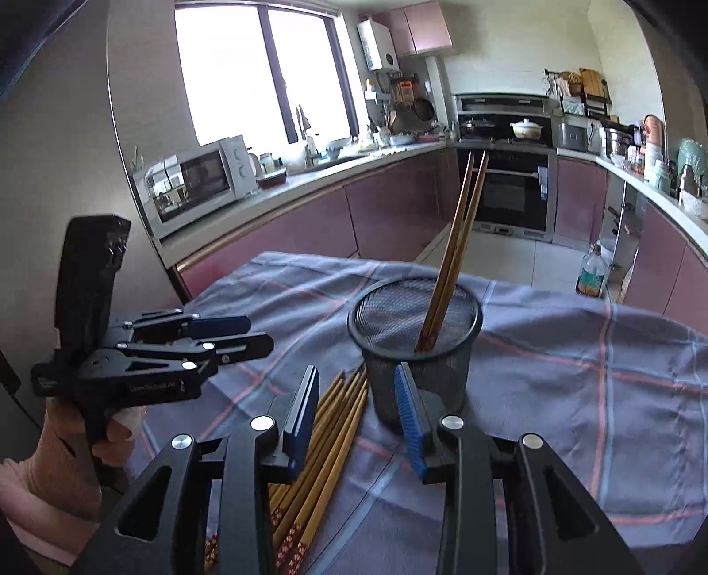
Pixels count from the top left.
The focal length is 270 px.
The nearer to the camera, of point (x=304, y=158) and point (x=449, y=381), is point (x=449, y=381).
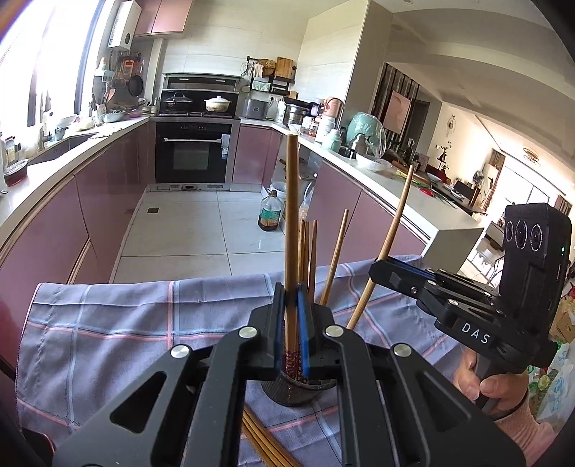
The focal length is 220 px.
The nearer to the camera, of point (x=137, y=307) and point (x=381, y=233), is point (x=137, y=307).
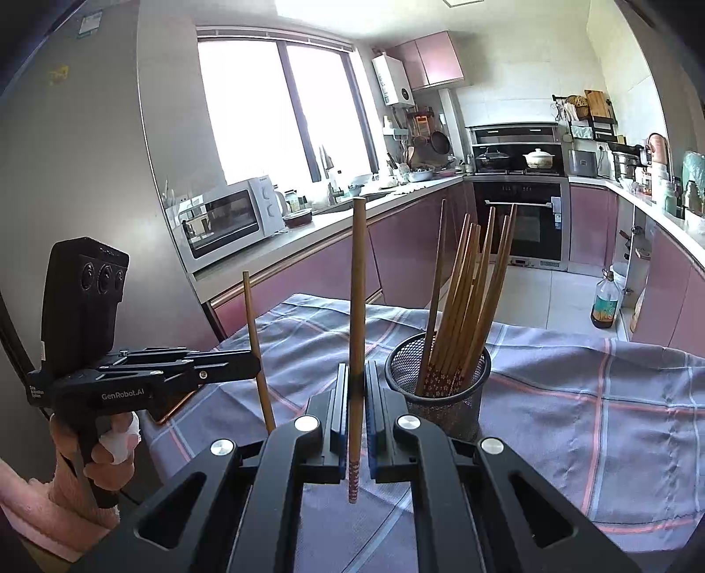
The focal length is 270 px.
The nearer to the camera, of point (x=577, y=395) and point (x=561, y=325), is point (x=577, y=395).
